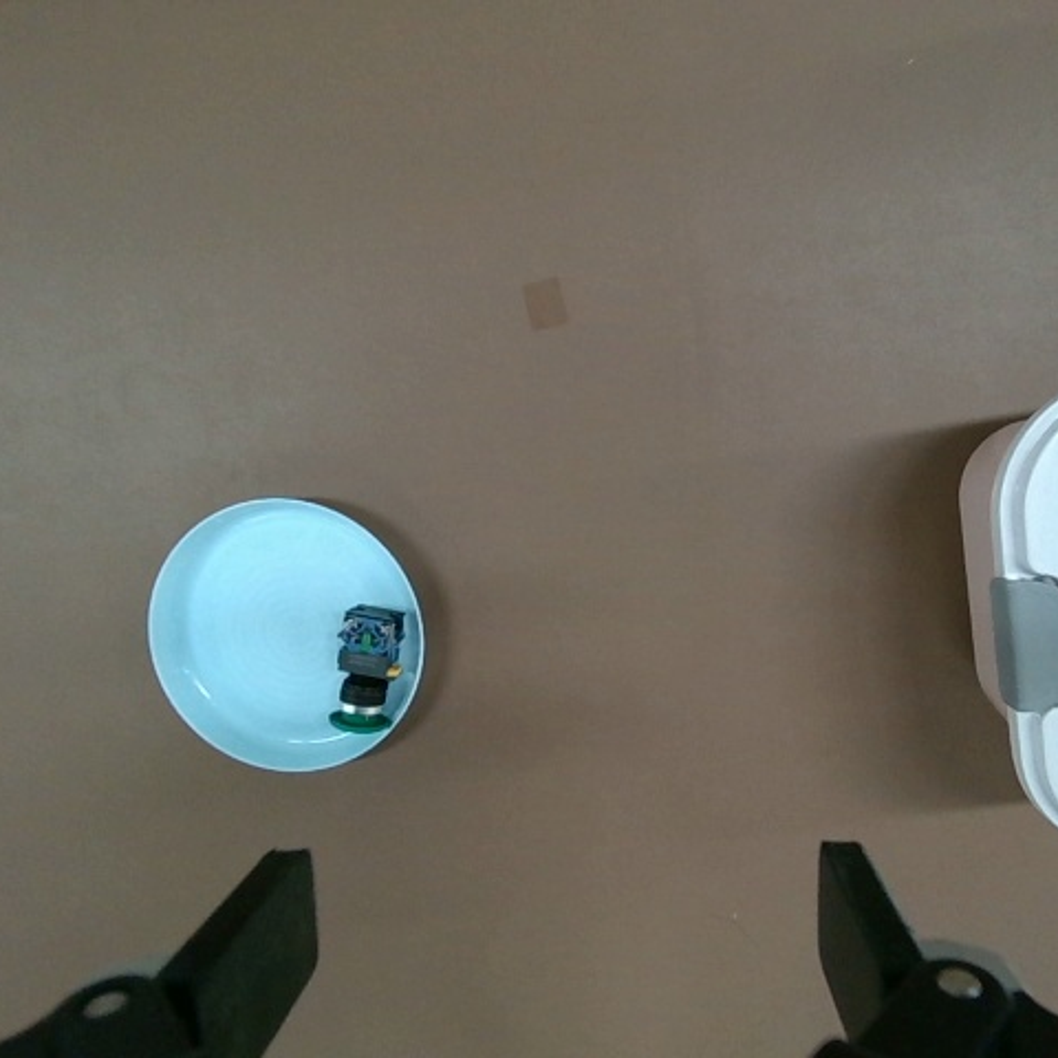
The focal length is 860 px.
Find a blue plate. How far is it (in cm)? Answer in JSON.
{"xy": [254, 589], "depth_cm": 57.4}
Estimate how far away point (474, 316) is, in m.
0.546
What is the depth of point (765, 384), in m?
0.543
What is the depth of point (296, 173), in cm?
53.9
